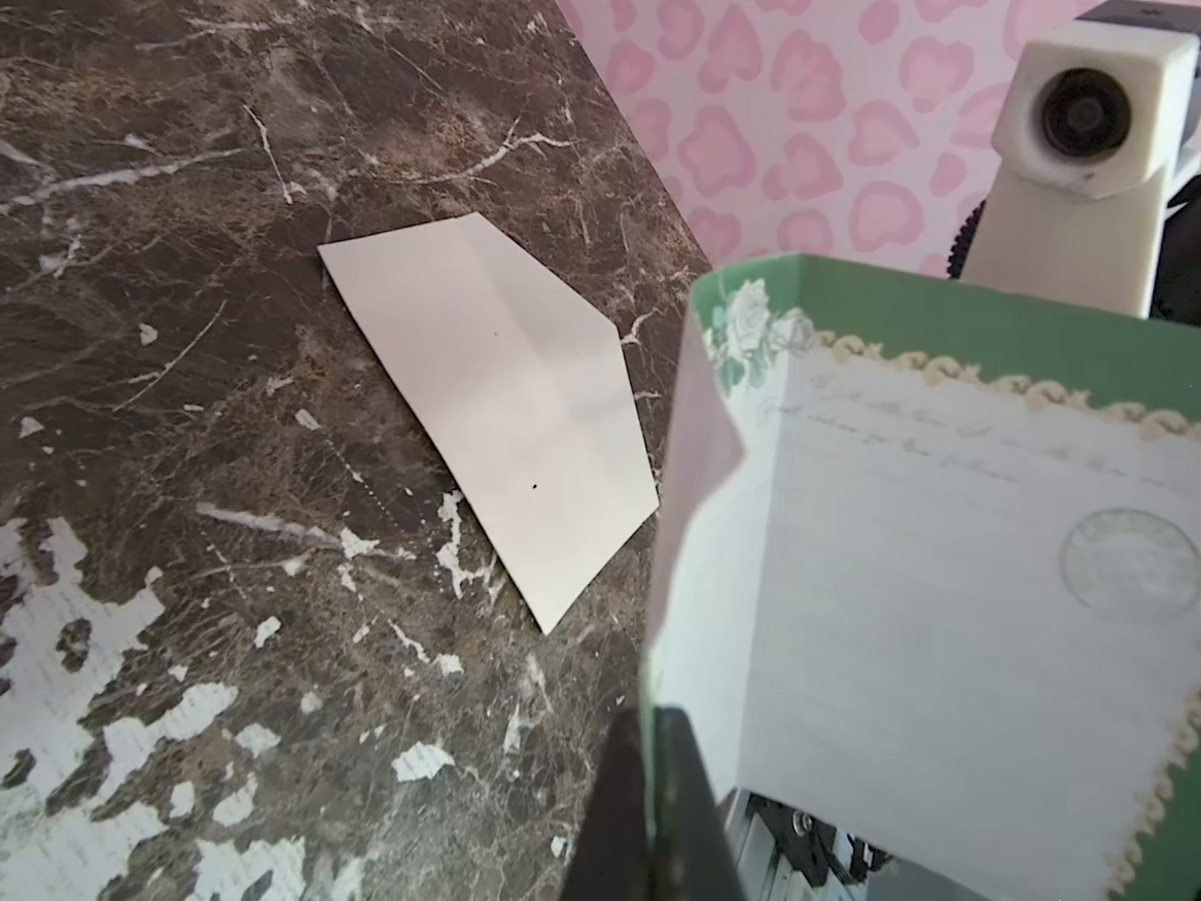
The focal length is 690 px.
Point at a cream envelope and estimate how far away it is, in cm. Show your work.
Location: (497, 349)
Edges: (424, 223), (619, 546)
Apparent size = √((619 − 424)² + (546 − 223)²) = 377 px
True size ≈ 21.8 cm
Distance from the camera = focal length × true size / apparent size = 690 × 21.8 / 377 = 39.9 cm
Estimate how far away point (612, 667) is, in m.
0.38
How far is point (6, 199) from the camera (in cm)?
26.0
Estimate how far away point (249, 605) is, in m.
0.26
